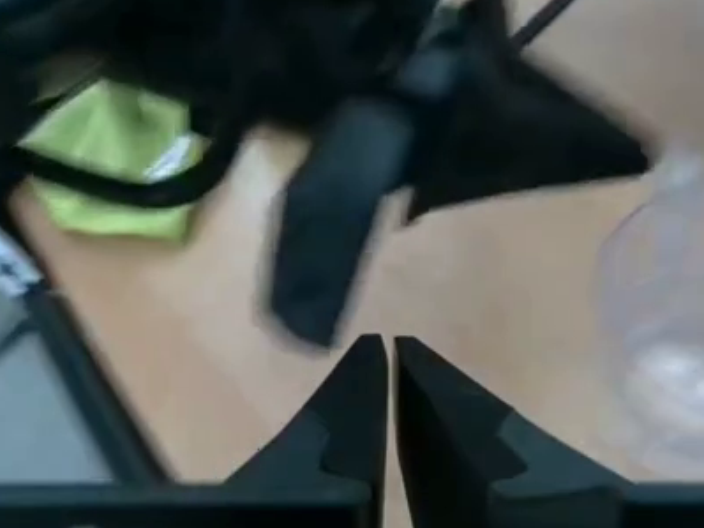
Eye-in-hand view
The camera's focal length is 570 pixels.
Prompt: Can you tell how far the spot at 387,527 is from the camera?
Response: ~230mm

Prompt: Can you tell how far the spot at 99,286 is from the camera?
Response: ~361mm

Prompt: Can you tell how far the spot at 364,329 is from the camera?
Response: ~281mm

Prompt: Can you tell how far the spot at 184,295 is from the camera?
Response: ~332mm

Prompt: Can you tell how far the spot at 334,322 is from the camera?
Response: ~133mm

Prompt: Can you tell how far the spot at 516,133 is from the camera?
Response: ~174mm

